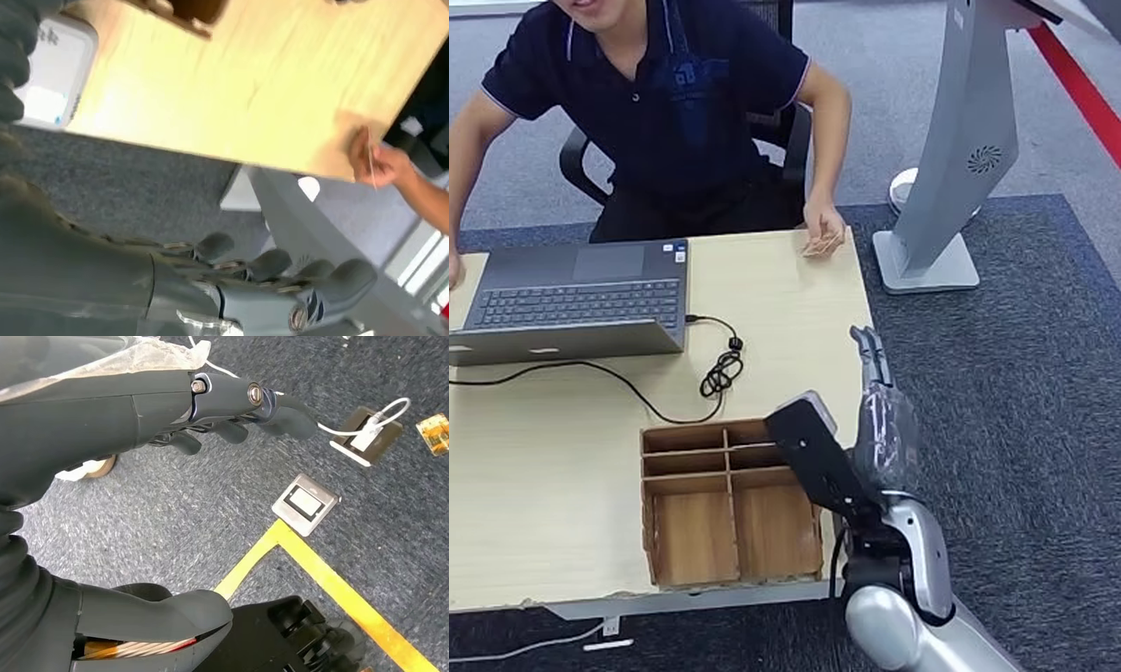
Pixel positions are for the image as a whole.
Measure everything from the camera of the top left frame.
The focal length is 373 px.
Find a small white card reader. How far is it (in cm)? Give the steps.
Pixel: (55, 71)
Edge pixels: (35, 125), (76, 18)
Span in the image = sqrt((76 - 35)**2 + (125 - 18)**2) = 115 px
True span ~ 8.3 cm
Depth = focal length * true span / span in the image = 373 * 8.3 / 115 = 26.9 cm
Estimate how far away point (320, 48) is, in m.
0.420
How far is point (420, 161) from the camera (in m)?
0.930
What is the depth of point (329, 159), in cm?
54.9
